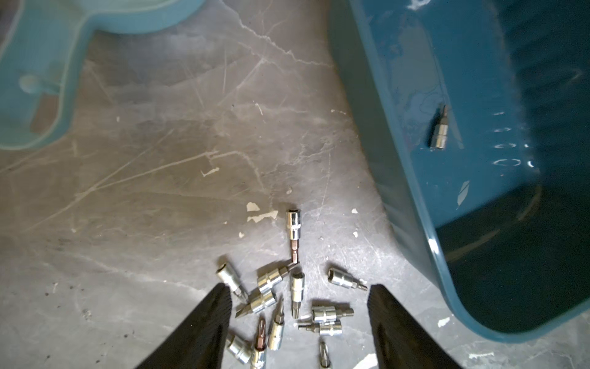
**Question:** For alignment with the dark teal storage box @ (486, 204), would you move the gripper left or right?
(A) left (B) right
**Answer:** B

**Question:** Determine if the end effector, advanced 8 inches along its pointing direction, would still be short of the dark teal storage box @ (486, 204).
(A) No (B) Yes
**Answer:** A

